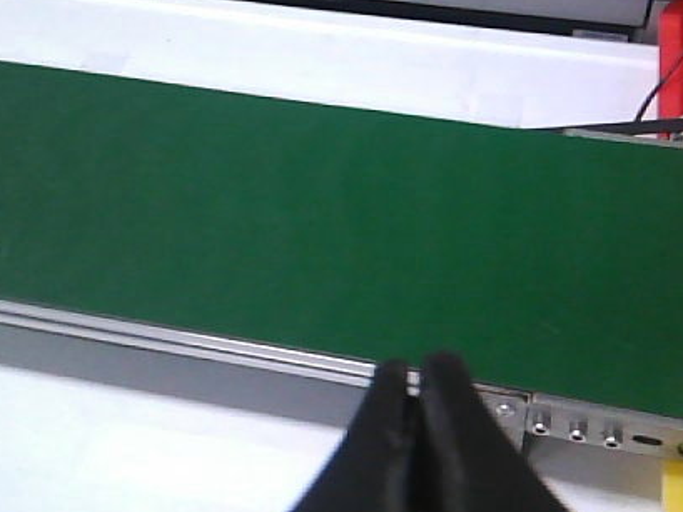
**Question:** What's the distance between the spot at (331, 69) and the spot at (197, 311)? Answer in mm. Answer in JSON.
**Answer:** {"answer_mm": 251}

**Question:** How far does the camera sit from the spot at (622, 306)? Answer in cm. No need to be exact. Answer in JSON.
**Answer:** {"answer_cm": 35}

